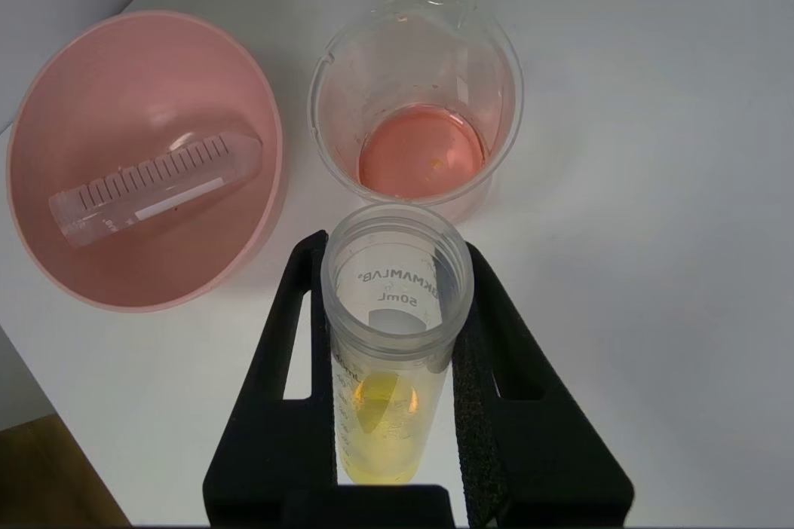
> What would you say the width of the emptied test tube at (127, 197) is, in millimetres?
Best guess: 27 millimetres.
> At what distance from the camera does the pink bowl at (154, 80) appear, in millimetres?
Roughly 278 millimetres.
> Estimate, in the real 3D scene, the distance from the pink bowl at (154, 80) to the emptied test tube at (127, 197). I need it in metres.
Around 0.074 metres, point to point.
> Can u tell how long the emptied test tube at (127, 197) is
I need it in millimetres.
I'd put the emptied test tube at (127, 197) at 115 millimetres.
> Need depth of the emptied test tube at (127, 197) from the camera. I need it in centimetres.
Maybe 25.7 centimetres.
